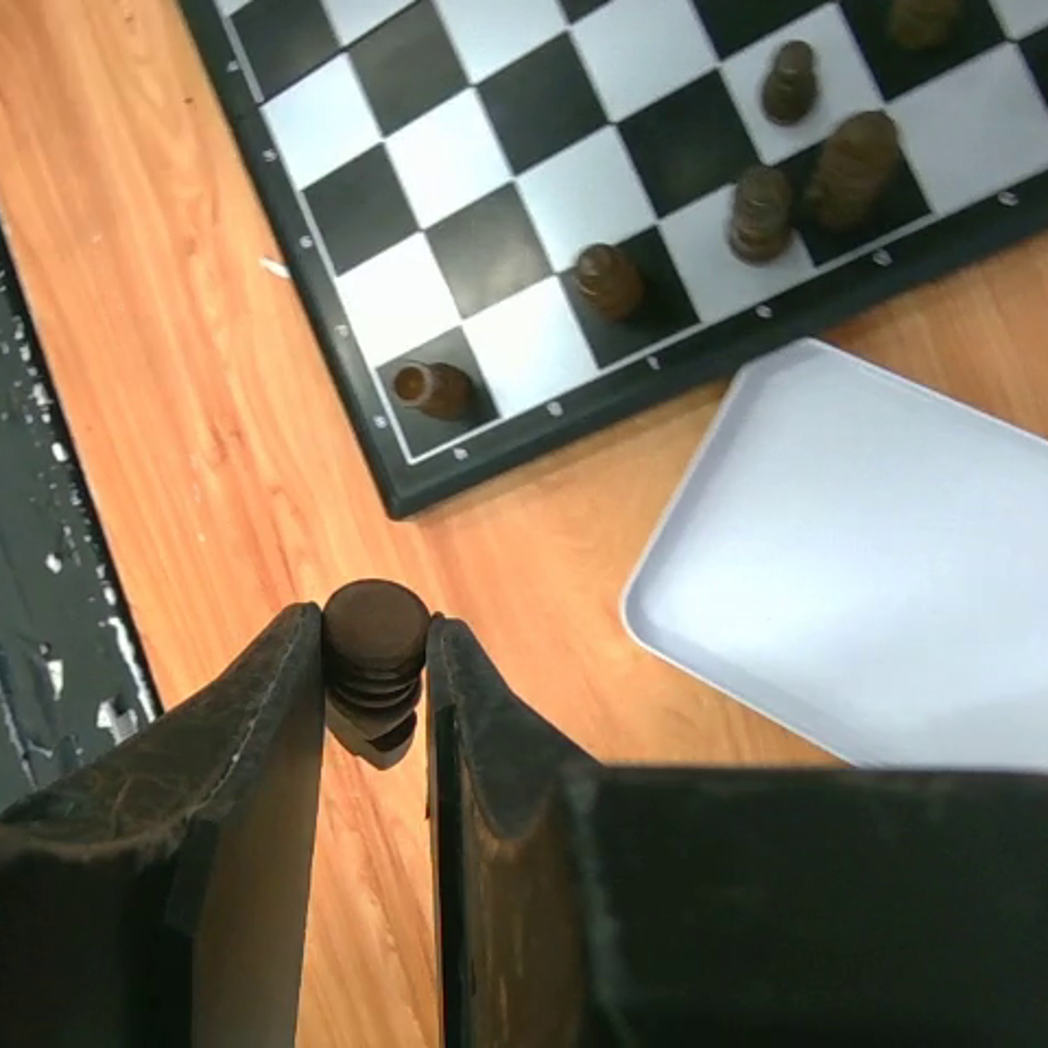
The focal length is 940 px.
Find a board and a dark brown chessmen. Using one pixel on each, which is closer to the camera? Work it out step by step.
Board: at (477, 136), depth ≈ 28.1 cm
Dark brown chessmen: at (861, 153), depth ≈ 20.3 cm
Compare the depths: 20.3 < 28.1
Closer to the camera: dark brown chessmen
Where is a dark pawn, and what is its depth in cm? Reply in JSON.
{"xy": [791, 86], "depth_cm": 23.4}
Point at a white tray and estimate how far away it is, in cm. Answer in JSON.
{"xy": [950, 599], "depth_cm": 25.8}
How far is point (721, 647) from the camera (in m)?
0.279
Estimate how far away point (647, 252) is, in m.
0.266
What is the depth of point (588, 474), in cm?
29.2
